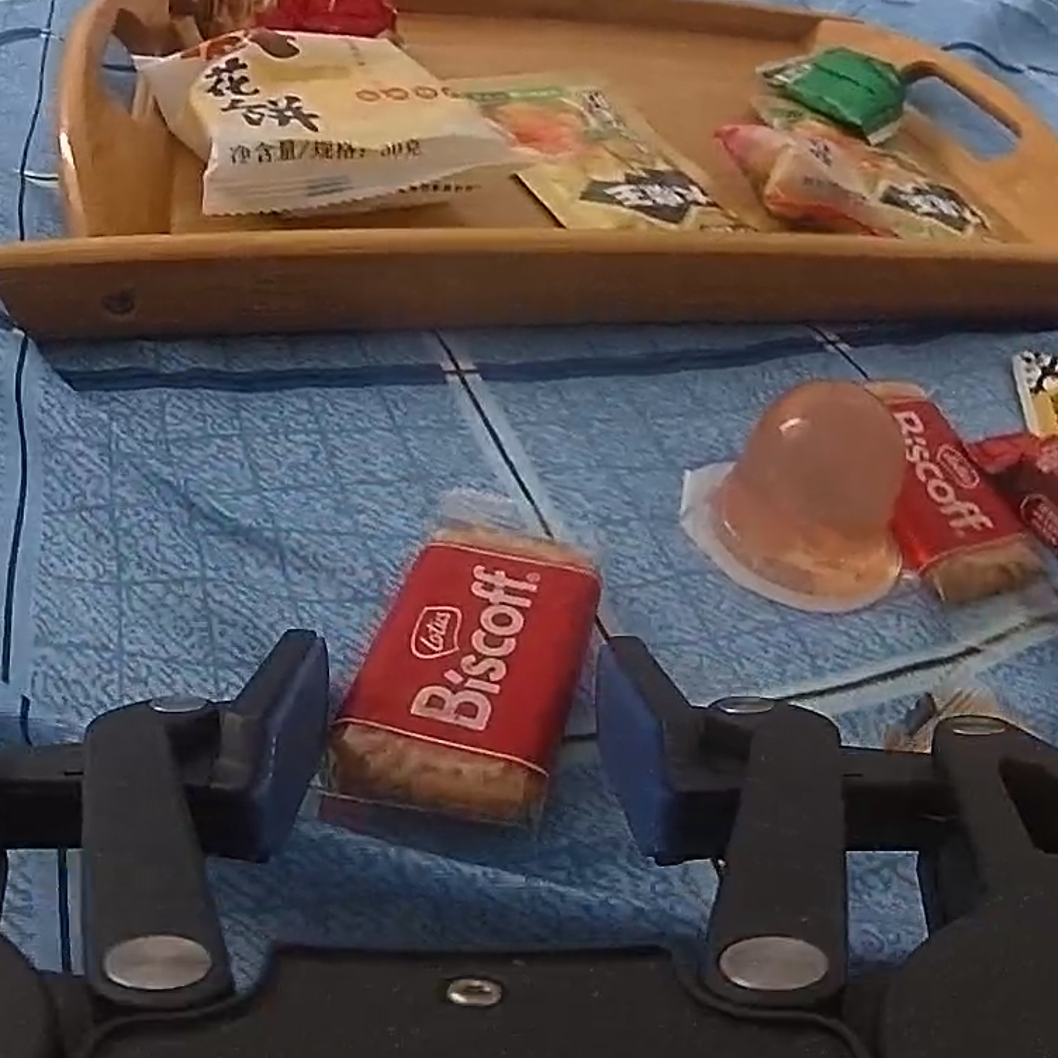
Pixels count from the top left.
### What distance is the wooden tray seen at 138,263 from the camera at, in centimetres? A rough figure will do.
23 cm.

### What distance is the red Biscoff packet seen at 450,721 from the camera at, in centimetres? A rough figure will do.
15 cm.

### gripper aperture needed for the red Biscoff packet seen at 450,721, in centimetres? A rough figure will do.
3 cm.

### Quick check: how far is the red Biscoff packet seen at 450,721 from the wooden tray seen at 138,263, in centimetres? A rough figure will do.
14 cm.

